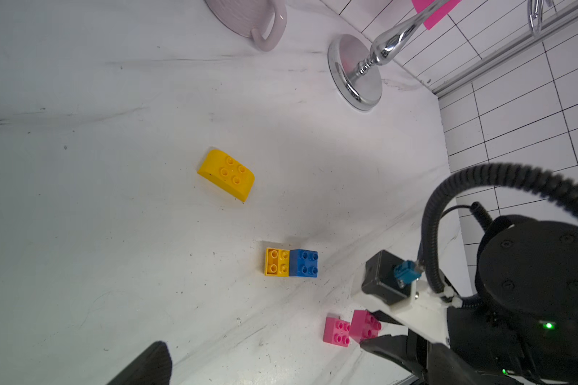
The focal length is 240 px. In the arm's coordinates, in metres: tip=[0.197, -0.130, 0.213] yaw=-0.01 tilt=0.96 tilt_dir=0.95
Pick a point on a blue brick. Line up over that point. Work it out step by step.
Blue brick: pixel (302, 258)
Where the gripper would land: (177, 314)
Gap right in the image ≈ 0.124 m
Gap up in the image ≈ 0.056 m
Image right, in the arm's axes = (cos(yaw), sin(yaw)) = (cos(-0.01), sin(-0.01)) = (1.000, -0.010)
Image up, in the arm's axes = (-sin(yaw), cos(yaw)) = (0.010, 1.000)
Move = gap right × image right + gap up × image up = 0.124 × (1.000, -0.010) + 0.056 × (0.010, 1.000) = (0.125, 0.055) m
Target = tip + move = (0.197, -0.130) + (0.125, 0.055) = (0.322, -0.075) m
Length of the move = √(0.125² + 0.055²) = 0.137 m
Already lined up (within 0.02 m)? 0.137 ≥ 0.02, so no
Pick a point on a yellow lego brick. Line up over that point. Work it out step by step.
Yellow lego brick: pixel (221, 168)
Where the gripper would land: (177, 314)
Gap right in the image ≈ 0.023 m
Gap up in the image ≈ 0.148 m
Image right, in the arm's axes = (cos(yaw), sin(yaw)) = (cos(-0.01), sin(-0.01)) = (1.000, -0.010)
Image up, in the arm's axes = (-sin(yaw), cos(yaw)) = (0.010, 1.000)
Move = gap right × image right + gap up × image up = 0.023 × (1.000, -0.010) + 0.148 × (0.010, 1.000) = (0.024, 0.148) m
Target = tip + move = (0.197, -0.130) + (0.024, 0.148) = (0.221, 0.018) m
Length of the move = √(0.024² + 0.148²) = 0.150 m
Already lined up (within 0.02 m)? 0.150 ≥ 0.02, so no
